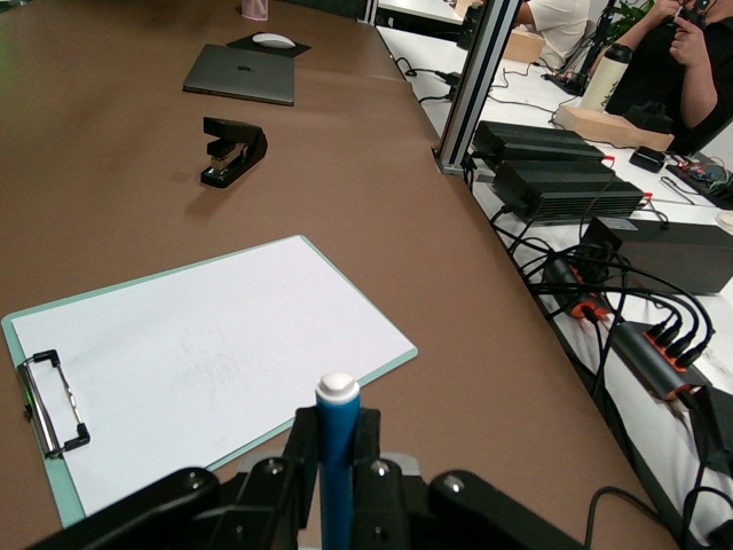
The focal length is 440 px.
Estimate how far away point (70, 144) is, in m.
0.619
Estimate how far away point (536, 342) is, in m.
0.502
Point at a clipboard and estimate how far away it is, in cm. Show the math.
Pixel: (196, 361)
Edge pixels: (77, 408), (382, 314)
Size in pixels = √((382 − 77)² + (408 − 314)²) = 319 px
Physical size ≈ 28.4 cm
Depth = focal length × physical size ÷ size in pixels = 440 × 28.4 ÷ 319 = 39.2 cm
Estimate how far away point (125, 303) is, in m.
0.420
